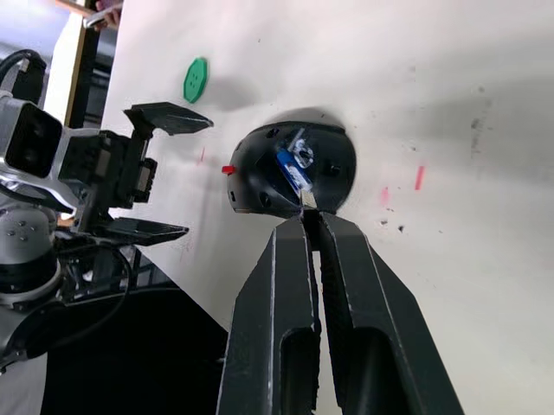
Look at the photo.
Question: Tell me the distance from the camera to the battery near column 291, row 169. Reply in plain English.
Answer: It's about 197 mm away.

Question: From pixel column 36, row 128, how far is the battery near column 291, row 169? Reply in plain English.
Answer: About 165 mm.

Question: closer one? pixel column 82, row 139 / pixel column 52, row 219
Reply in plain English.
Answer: Pixel column 82, row 139, by the look of it.

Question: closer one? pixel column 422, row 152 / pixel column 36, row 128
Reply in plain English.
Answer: Pixel column 422, row 152 is closer to the camera.

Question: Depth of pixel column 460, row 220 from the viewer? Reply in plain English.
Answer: That's 141 mm.

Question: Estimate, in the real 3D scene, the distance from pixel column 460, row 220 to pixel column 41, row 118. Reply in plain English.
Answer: Roughly 250 mm.

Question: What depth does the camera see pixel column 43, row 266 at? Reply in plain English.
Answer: 325 mm.

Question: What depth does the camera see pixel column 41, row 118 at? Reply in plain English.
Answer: Roughly 216 mm from the viewpoint.

